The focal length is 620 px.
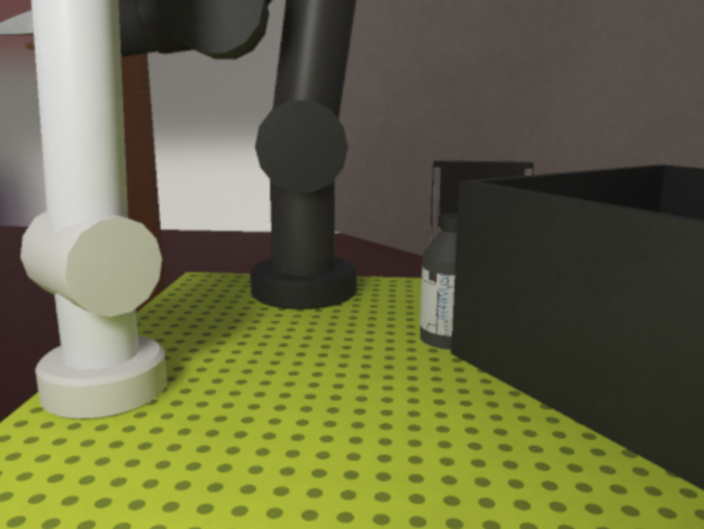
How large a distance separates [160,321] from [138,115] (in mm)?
1737

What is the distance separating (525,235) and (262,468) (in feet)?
0.892

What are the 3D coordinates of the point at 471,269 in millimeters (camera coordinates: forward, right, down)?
(563, 109, 4)

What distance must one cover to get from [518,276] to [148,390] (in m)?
0.318

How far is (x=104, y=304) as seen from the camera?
0.463m

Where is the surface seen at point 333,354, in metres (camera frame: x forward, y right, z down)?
(0.604, -0.019, 0.088)

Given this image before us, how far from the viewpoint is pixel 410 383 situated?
0.545 meters

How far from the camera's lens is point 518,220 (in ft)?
1.658

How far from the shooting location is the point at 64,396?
47.0 cm

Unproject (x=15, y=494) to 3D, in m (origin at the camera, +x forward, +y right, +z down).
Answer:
(0.389, -0.214, 0.146)

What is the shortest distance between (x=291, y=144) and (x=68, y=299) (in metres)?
0.311

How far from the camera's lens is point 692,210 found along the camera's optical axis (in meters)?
0.675

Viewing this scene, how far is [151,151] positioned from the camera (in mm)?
2287

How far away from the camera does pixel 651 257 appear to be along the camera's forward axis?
40.8 cm

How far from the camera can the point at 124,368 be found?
19.20 inches

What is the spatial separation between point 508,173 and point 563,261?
2229mm

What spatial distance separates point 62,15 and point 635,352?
0.460 metres

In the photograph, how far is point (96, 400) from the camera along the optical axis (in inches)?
18.56
